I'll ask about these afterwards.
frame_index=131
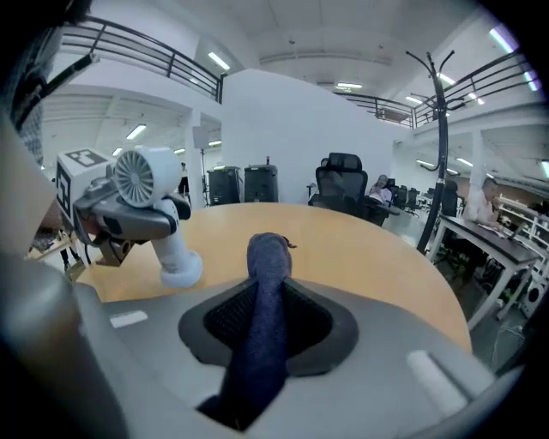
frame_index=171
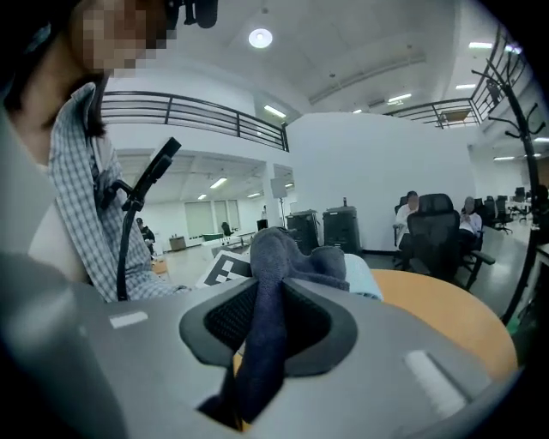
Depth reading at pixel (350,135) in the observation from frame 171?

~2.08 m.

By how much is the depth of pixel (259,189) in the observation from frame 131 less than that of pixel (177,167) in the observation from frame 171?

0.39 m.

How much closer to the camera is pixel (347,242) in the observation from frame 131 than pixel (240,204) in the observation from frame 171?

5.16 m.

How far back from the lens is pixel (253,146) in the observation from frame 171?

~2.48 m.

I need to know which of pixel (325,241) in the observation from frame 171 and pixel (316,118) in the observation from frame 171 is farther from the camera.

Pixel (316,118) in the observation from frame 171.

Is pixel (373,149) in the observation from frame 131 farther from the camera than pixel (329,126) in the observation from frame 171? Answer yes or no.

No.

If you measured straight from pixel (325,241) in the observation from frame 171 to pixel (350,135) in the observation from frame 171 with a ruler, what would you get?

~2.13 m.

